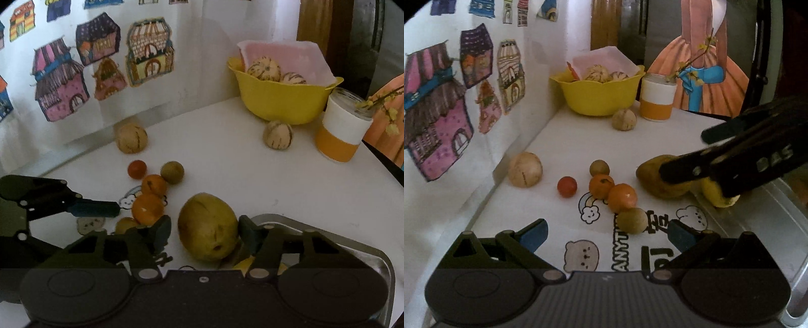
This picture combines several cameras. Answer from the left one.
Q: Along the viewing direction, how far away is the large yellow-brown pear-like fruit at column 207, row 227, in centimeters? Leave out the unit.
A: 13.1
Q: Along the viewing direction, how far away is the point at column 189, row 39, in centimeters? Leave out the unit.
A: 25.2
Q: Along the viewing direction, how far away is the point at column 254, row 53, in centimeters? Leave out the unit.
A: 26.2
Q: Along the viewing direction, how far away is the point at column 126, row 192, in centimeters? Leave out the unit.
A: 21.6
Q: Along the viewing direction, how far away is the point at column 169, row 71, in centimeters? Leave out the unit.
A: 26.9
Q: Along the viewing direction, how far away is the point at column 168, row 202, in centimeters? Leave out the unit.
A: 20.9
